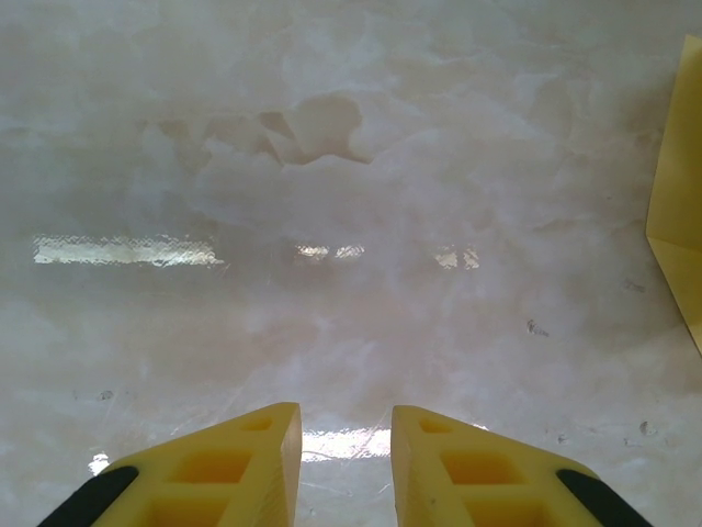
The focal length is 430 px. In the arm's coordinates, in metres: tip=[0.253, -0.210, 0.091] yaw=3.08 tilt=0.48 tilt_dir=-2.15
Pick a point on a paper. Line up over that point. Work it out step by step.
Paper: pixel (674, 227)
Where the gripper would land: (295, 344)
Offset right in the image ≈ 0.180 m
Offset up in the image ≈ 0.050 m
Image right, in the arm's axes = (cos(yaw), sin(yaw)) = (cos(3.08), sin(3.08)) = (-0.998, 0.062)
Image up, in the arm's axes = (-sin(yaw), cos(yaw)) = (-0.062, -0.998)
Move = offset right × image right + offset up × image up = 0.180 × (-0.998, 0.062) + 0.050 × (-0.062, -0.998) = (-0.183, -0.039) m
Target = tip + move = (0.253, -0.210) + (-0.183, -0.039) = (0.070, -0.249) m
Distance to move = √((-0.183)² + (-0.039)²) = 0.187 m
Lined up before the move (within 0.02 m)? 0.187 ≥ 0.02, so no
